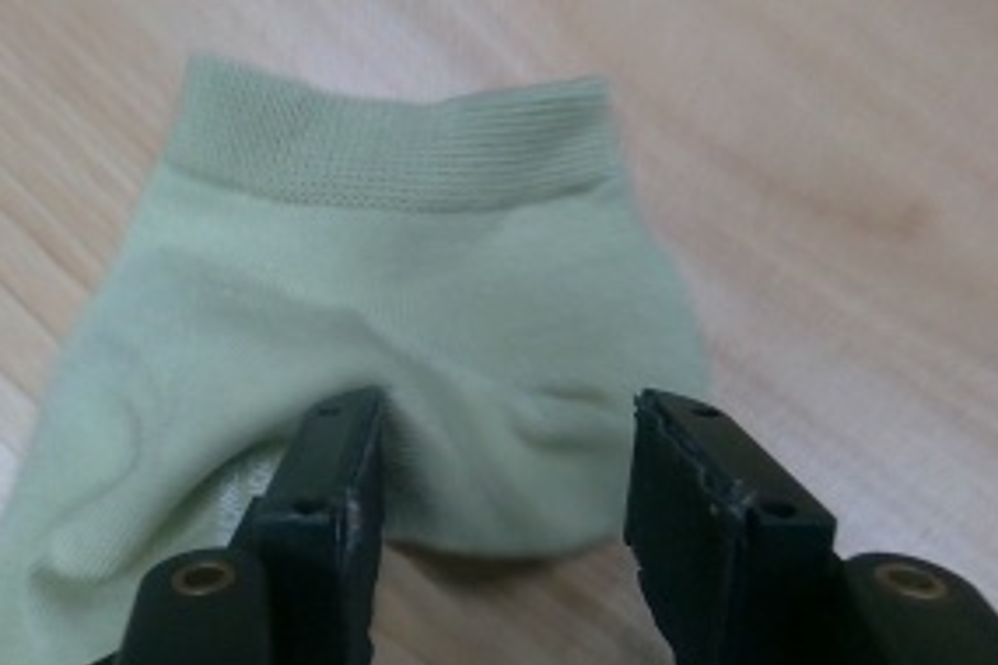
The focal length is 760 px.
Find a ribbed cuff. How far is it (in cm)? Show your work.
Pixel: (278, 138)
Endpoints: (178, 126), (615, 150)
Span in pixels = sqrt((615 - 178)**2 + (150 - 126)**2) = 438 px
Actual span ~ 7.3 cm
Distance = focal length * actual span / span in pixels = 760 * 7.3 / 438 = 12.7 cm
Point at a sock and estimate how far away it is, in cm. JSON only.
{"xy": [400, 246], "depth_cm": 12.3}
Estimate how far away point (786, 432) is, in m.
0.119
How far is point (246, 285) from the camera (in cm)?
10.7
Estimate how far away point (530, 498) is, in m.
0.115
